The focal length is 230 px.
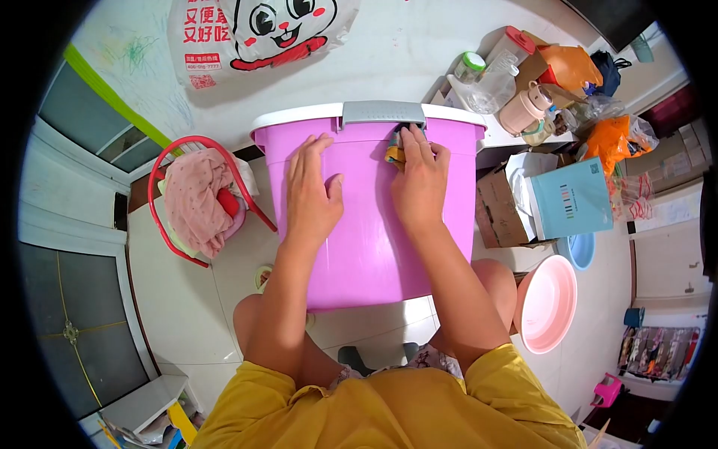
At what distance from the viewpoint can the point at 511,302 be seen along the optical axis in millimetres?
366

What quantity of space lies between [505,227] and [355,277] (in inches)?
26.70

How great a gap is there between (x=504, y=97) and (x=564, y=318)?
2.618 ft

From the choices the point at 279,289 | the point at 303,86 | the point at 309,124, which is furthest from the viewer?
the point at 303,86

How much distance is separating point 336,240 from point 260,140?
0.629 ft

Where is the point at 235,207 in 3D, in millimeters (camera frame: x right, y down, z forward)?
(-406, -53, 607)

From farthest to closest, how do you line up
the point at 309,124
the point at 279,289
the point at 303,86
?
the point at 303,86, the point at 309,124, the point at 279,289

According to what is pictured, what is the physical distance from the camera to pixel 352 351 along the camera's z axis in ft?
2.531

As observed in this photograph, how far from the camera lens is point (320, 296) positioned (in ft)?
1.132

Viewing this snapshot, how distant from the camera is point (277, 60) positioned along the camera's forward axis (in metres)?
0.287

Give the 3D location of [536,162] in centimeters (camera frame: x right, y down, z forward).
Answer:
(76.6, -28.7, 82.5)

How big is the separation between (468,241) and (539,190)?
56.0cm

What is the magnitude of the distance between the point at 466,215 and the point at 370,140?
208mm

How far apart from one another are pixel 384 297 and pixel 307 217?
17.6cm

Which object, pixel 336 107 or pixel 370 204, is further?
pixel 370 204

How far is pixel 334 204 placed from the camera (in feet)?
0.926

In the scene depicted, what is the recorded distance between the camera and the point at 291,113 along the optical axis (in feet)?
0.931

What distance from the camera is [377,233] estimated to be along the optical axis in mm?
336

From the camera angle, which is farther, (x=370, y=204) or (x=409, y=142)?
(x=370, y=204)

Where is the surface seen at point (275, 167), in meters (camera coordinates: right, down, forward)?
(-0.144, -0.086, 0.319)

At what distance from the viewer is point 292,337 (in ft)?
0.877

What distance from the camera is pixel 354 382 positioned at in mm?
304

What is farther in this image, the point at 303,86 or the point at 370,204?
the point at 303,86
